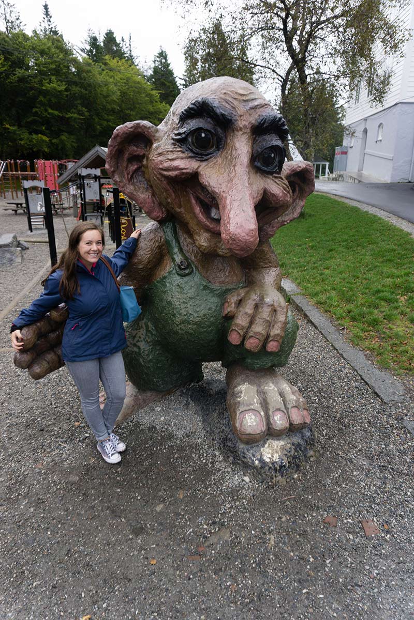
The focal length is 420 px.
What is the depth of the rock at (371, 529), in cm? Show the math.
Endpoints: (366, 519), (372, 536)
True size ≈ 8.1 cm
Apparent size = sqrt((372 - 366)^2 + (536 - 519)^2) = 18 px
Depth = focal length * true size / apparent size = 420 * 8.1 / 18 = 189.0 cm
